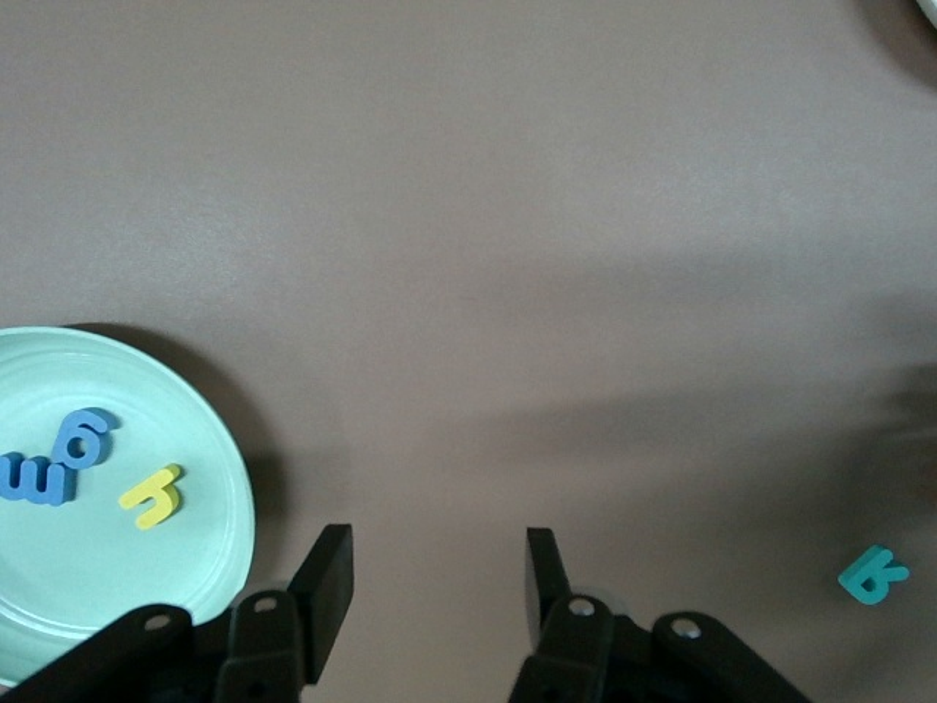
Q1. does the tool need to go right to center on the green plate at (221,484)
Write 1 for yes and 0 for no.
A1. 0

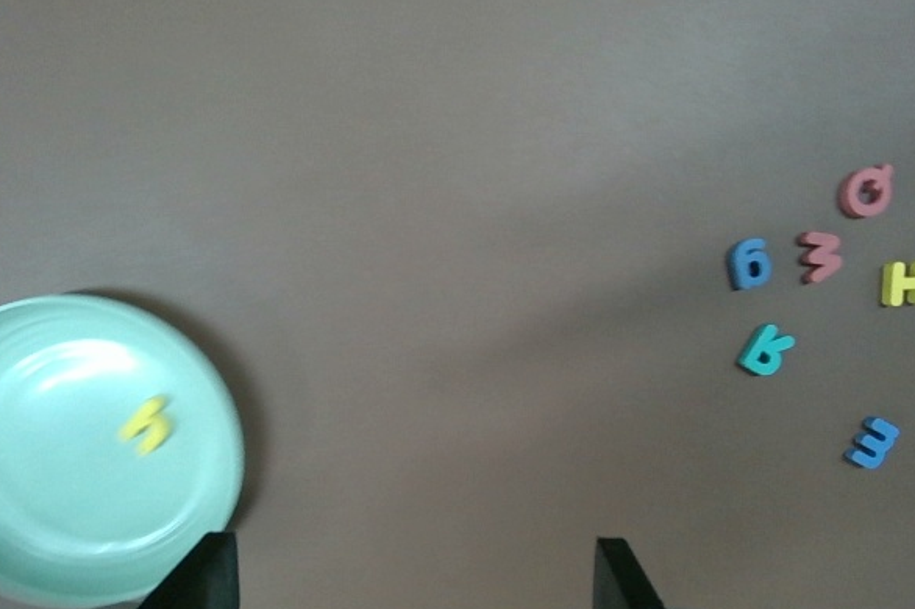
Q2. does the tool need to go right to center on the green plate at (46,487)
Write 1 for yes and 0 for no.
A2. 0

